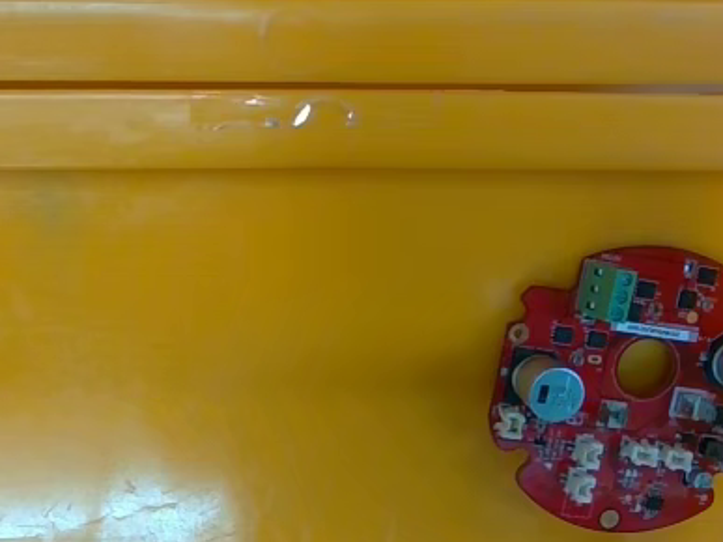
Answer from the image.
Operator: Looking at the green terminal block, how wide is it, in inches?
Robot: About 0.6 inches
Operator: Estimate how far from the lens the red circuit board is. Measure in inches.
Robot: About 8.9 inches
